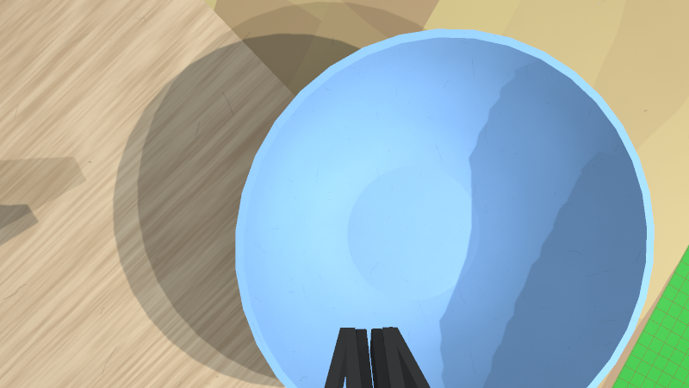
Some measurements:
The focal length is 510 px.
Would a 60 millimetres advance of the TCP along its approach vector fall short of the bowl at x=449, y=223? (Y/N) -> Y
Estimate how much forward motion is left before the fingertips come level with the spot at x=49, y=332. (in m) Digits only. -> 0.083
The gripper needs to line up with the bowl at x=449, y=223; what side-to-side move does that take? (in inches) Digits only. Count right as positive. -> +2.0
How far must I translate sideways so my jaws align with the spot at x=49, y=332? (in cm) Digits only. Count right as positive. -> -13.2
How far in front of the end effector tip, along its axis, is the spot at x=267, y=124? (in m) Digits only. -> 0.136
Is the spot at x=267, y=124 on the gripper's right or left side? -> left
